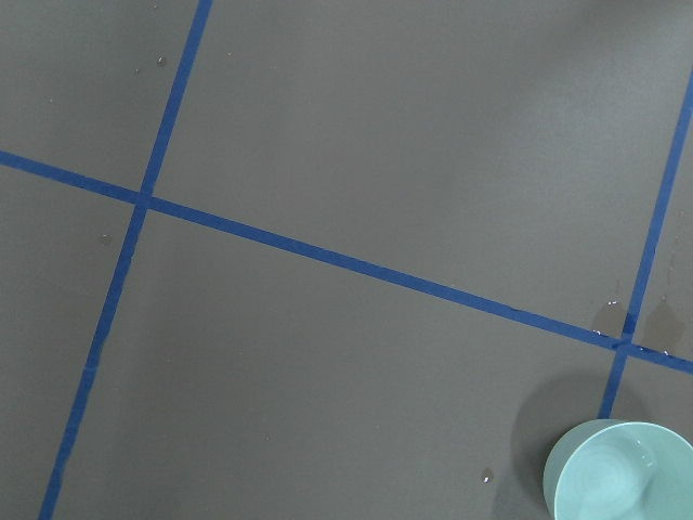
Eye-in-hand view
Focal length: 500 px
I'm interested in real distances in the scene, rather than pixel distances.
Q1. If I drew a straight line from point (444, 296) to point (510, 53), how long would it be?
A1. Approximately 203 millimetres.

Q2. Does point (444, 296) lie beyond 200 millimetres of the camera? Write 1 for yes and 0 for no.
A2. 1

Q3. Camera distance of point (510, 53)?
A3. Estimated at 405 millimetres.

Q4. depth from camera for point (554, 354)
A4. It's roughly 406 millimetres from the lens.

Q5. how far between point (554, 354) and point (489, 261)
A5. Somewhere around 92 millimetres.

